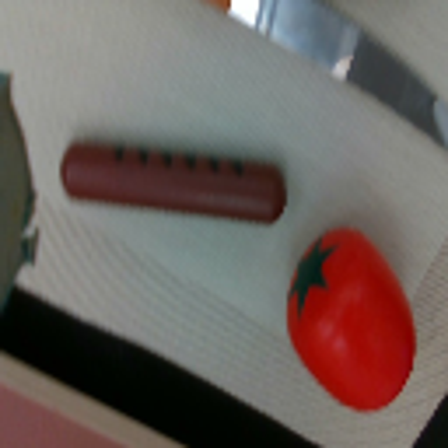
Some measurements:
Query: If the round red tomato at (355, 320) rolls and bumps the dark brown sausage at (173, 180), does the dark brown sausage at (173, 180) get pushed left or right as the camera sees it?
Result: left
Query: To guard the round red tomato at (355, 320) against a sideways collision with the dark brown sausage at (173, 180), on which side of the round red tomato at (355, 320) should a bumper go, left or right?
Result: left
